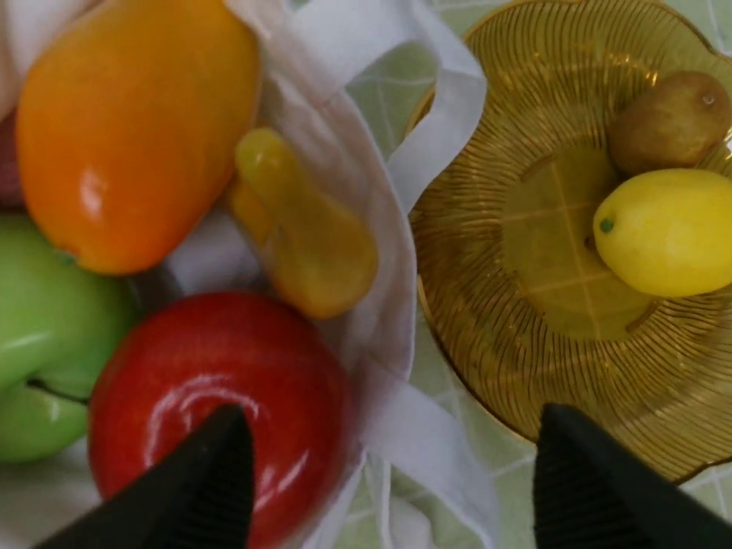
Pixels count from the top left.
sensor-to-spot at column 46, row 235 distance (cm): 22
estimated depth of the spot at column 306, row 426 (cm): 19
the spot at column 164, row 474 z distance from camera (cm): 9
the red apple at column 220, row 367 depth value (cm): 19
viewer distance to the spot at column 384, row 528 (cm): 31
more remote of the spot at column 42, row 78 and the spot at column 704, row 213: spot at column 704, row 213
